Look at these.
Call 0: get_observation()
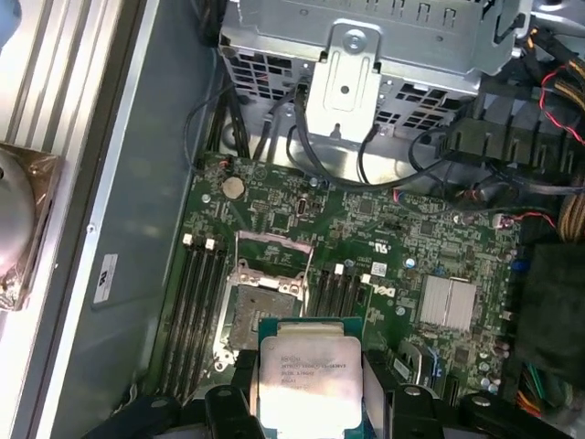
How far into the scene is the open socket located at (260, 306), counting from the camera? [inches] 12.8 inches
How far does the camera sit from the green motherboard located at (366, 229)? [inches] 13.1 inches
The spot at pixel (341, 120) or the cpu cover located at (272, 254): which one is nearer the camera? the spot at pixel (341, 120)
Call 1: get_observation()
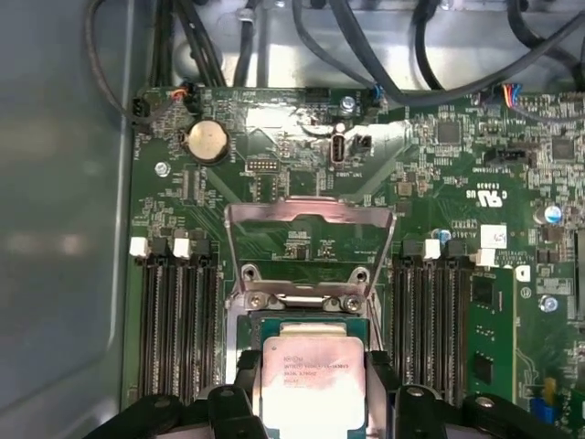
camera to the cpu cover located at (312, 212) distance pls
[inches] 7.2 inches
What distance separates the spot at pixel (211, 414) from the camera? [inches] 3.8 inches
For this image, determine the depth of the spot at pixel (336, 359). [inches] 6.0 inches
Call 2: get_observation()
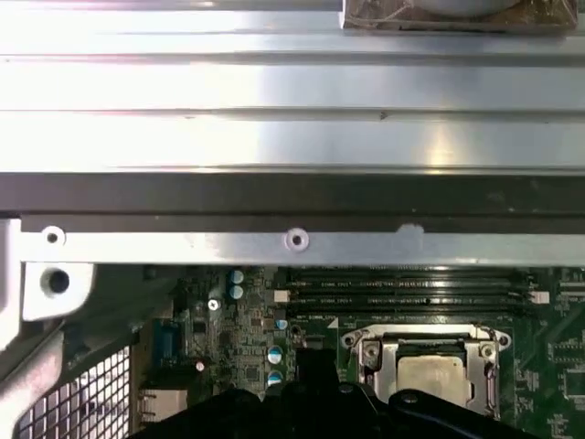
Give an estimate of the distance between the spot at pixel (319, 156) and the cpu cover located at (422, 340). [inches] 5.3 inches
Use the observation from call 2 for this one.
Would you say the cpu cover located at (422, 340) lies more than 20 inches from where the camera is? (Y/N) N
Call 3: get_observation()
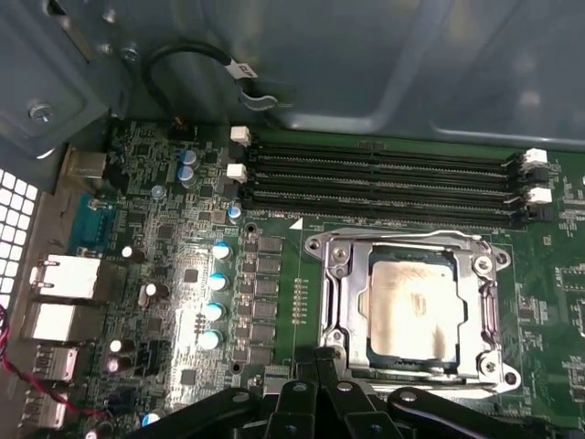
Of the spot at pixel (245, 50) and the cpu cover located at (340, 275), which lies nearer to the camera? the spot at pixel (245, 50)
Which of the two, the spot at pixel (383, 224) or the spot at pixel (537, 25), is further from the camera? the spot at pixel (383, 224)
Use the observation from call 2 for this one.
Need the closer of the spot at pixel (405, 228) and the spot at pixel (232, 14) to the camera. the spot at pixel (405, 228)
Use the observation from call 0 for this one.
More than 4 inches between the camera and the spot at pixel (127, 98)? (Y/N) Y
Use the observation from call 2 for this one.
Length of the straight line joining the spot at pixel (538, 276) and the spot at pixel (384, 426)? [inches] 6.4 inches
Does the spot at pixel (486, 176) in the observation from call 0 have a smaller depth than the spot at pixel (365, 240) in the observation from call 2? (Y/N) N
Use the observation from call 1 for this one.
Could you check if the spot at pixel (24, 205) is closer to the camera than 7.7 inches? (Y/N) Y
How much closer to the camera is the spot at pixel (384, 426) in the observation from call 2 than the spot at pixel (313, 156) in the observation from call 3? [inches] 3.9 inches
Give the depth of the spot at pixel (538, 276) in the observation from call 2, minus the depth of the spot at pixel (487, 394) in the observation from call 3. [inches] 1.7 inches
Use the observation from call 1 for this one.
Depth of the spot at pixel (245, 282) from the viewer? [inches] 7.1 inches
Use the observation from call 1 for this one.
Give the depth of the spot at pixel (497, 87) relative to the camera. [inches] 6.7 inches
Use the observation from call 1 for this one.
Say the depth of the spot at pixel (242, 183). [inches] 7.3 inches
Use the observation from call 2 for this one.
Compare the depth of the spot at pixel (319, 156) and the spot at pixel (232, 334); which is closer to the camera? the spot at pixel (232, 334)
